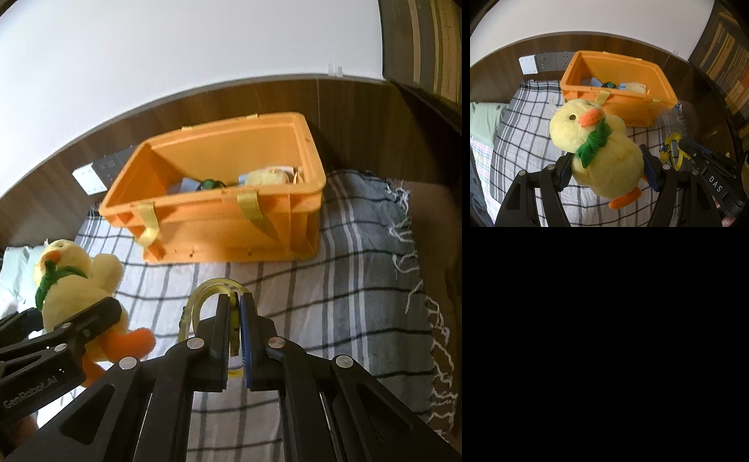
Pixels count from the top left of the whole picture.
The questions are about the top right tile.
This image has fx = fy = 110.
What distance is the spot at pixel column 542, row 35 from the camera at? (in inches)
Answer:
9.5
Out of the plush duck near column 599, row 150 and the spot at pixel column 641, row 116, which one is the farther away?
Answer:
spot at pixel column 641, row 116
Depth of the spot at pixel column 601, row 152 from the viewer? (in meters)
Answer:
0.085
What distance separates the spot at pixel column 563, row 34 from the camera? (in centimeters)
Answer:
25.0
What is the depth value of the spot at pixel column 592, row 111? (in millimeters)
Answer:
96
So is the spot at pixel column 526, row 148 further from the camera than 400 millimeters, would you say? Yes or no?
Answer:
No.
